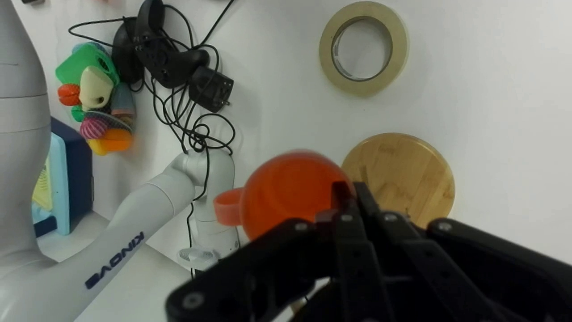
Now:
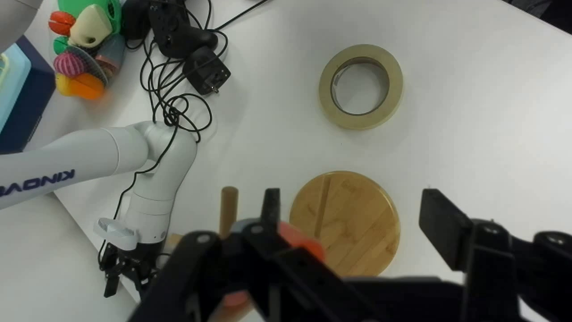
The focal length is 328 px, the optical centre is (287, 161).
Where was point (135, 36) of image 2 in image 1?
[134, 78]
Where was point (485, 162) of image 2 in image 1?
[520, 77]
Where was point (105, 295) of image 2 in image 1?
hidden
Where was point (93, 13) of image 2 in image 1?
[90, 75]
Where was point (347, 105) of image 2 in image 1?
[356, 70]
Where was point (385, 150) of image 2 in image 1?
[410, 101]
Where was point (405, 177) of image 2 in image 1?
[439, 121]
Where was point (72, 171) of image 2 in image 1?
[141, 233]
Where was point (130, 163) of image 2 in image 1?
[182, 201]
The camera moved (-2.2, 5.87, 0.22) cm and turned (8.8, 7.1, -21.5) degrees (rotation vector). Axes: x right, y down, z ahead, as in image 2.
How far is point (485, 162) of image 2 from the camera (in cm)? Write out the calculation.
In image 1: (520, 77)
Lens distortion: small
Corrected for the turn = (520, 77) rotated by (-8.8, -7.1, 21.5) degrees = (467, 208)
Shift in y = 208 − 162 = 46 px
Pixels from centre = 208 − 161 = 47 px
Depth = (focal length × move down − pixels from centre × move ahead) / shift = (328 × 5.87 − 47 × 0.22) / 46 = (1925.36 − 10.34) / 46 = 1915.02 / 46 = 41.6 cm
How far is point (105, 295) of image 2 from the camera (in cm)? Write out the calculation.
In image 1: hidden, so can't triangulate
Depth ≈ 60.2 cm
